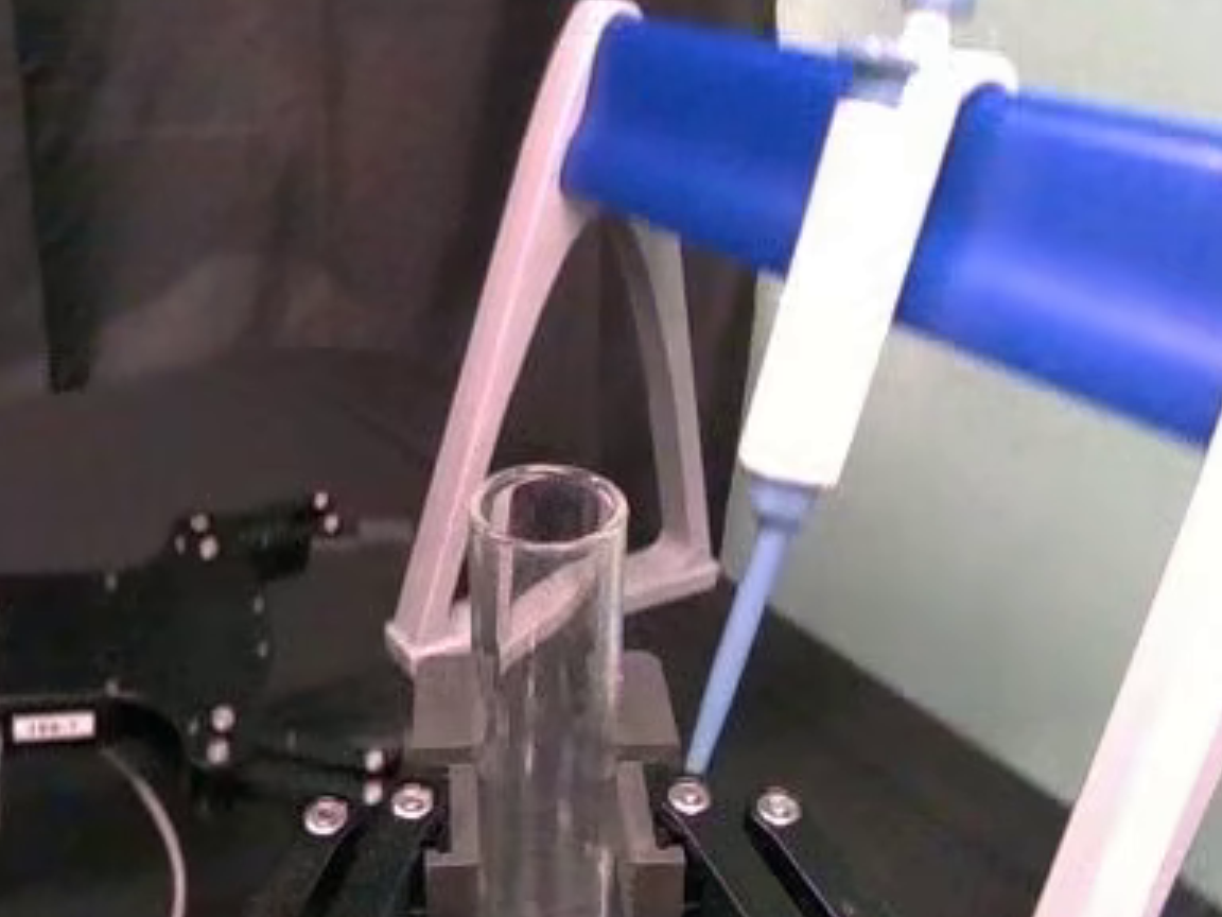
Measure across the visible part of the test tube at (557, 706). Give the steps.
Actual span ≈ 1.5 cm
Edges: (478, 706), (615, 706)
Span in pixels = 615 - 478 = 137 px
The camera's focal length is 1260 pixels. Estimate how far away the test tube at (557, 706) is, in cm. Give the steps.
Depth = focal length × actual span / span in pixels = 1260 × 1.5 / 137 = 13.8 cm
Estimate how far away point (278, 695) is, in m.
0.51
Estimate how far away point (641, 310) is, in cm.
54.2
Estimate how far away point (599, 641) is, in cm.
13.7
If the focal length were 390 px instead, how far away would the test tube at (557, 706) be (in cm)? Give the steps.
Depth = focal length × actual span / span in pixels = 390 × 1.5 / 137 = 4.3 cm
